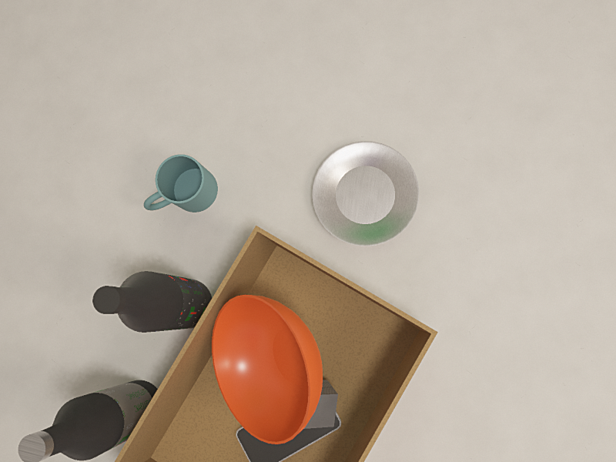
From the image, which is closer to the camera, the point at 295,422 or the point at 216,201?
the point at 295,422

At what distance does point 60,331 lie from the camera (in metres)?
0.961

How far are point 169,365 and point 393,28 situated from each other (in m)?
0.629

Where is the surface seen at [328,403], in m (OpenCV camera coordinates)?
(0.028, 0.236, 0.844)

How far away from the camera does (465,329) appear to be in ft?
2.960

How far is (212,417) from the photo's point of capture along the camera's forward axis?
918 millimetres

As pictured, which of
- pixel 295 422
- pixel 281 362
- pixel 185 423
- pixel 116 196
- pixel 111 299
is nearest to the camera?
pixel 111 299

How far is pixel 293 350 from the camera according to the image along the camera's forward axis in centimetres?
79.1

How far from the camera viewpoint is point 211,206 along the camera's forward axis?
96.4 centimetres

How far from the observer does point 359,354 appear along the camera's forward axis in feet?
2.983

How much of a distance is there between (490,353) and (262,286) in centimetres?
35.0

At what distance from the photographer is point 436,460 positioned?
0.882 m

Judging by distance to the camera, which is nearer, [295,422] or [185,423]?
[295,422]

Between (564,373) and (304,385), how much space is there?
1.262 ft

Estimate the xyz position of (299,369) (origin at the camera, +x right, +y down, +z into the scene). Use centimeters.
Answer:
(-1.0, 17.8, 78.7)

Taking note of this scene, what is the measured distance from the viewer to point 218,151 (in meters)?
0.974

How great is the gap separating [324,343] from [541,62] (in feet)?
1.776

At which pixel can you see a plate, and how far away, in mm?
[365, 193], 939 mm
